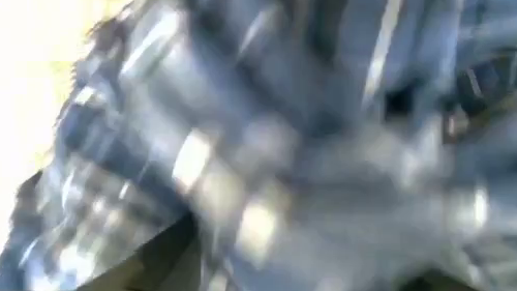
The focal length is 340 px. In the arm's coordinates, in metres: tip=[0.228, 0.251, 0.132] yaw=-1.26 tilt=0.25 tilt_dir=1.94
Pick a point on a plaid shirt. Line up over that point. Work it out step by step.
Plaid shirt: at (309, 134)
Spot straight below the gripper: (259, 226)
Error right in the image ≈ 0.014 m
Error up in the image ≈ 0.034 m
Image right, in the arm's axes = (cos(yaw), sin(yaw)) = (cos(-1.26), sin(-1.26)) = (0.306, -0.952)
Image up, in the arm's axes = (-sin(yaw), cos(yaw)) = (0.952, 0.306)
Move = error right × image right + error up × image up = 0.014 × (0.306, -0.952) + 0.034 × (0.952, 0.306) = (0.037, -0.003) m
New position = tip + move = (0.228, 0.251) + (0.037, -0.003) = (0.265, 0.248) m
Length of the move = √(0.037² + (-0.003)²) = 0.037 m
Lined up before the move (within 0.02 m)? 0.037 ≥ 0.02, so no
